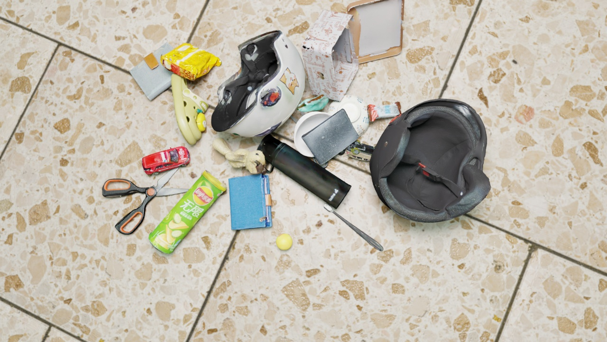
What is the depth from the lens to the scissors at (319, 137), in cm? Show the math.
Opposite edges: (294, 128), (352, 128)
Real size across the view ≈ 14.7 cm
Size in the image = 352 − 294 = 58 px
Focal length ≈ 440 px
Distance from the camera = focal length × real size / size in the image = 440 × 14.7 / 58 = 111.5 cm
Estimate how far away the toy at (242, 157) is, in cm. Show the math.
Opposite edges: (212, 145), (265, 162)
Real size across the view ≈ 13.8 cm
Size in the image = √((265 − 212)² + (162 − 145)²) = 56 px
Distance from the camera = focal length × real size / size in the image = 440 × 13.8 / 56 = 108.4 cm
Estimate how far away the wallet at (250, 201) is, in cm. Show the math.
Opposite edges: (250, 175), (250, 228)
Real size across the view ≈ 13.3 cm
Size in the image = 228 − 175 = 53 px
Distance from the camera = focal length × real size / size in the image = 440 × 13.3 / 53 = 110.4 cm
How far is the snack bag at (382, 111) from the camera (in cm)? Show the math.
Opposite edges: (368, 113), (401, 108)
Real size across the view ≈ 8.3 cm
Size in the image = √((401 − 368)² + (113 − 108)²) = 33 px
Distance from the camera = focal length × real size / size in the image = 440 × 8.3 / 33 = 110.7 cm
